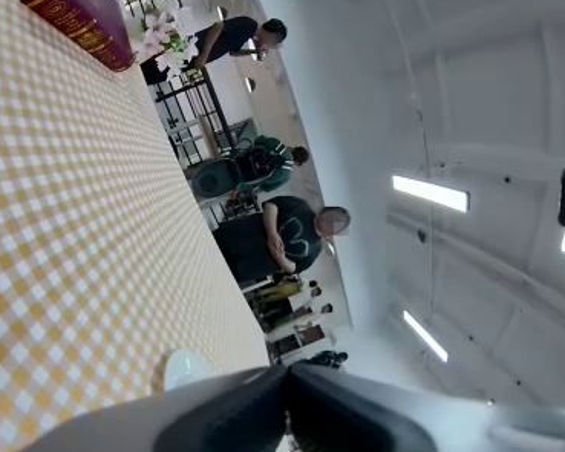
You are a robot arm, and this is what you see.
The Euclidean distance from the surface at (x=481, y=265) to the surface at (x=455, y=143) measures 1.64 meters.
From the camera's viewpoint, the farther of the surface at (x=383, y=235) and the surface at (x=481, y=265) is the surface at (x=383, y=235).
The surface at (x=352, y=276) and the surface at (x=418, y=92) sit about 3.64 meters from each other.
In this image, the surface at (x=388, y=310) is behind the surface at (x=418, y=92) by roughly 2.58 meters.
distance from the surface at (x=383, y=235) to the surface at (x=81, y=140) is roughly 4.93 meters
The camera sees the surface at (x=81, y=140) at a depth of 0.22 meters.
